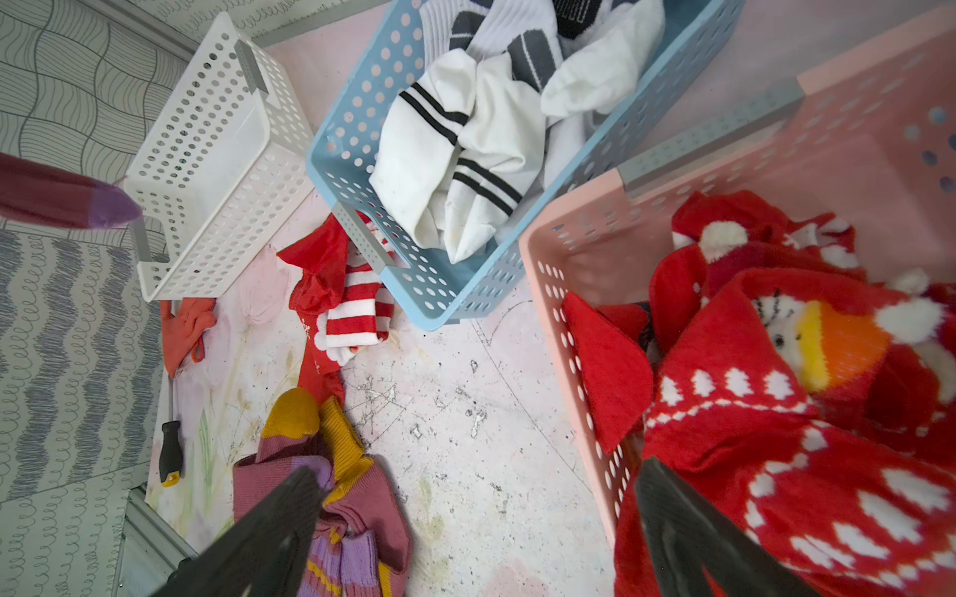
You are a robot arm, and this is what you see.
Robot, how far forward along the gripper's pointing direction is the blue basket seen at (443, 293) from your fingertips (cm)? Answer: Approximately 18.7 cm.
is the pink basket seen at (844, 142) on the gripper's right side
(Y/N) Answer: Y.
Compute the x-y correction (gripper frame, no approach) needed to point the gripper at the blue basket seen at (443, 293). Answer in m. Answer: 0.027 m left, then 0.038 m down.
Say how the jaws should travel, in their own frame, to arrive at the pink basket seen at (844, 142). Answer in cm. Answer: 21.9 cm right, then 7.4 cm up, then 15.3 cm forward.
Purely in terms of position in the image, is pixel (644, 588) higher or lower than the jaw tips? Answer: Lower.
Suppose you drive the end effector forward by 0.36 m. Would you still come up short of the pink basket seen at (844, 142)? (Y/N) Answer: N.
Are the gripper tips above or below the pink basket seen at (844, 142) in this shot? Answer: Below.
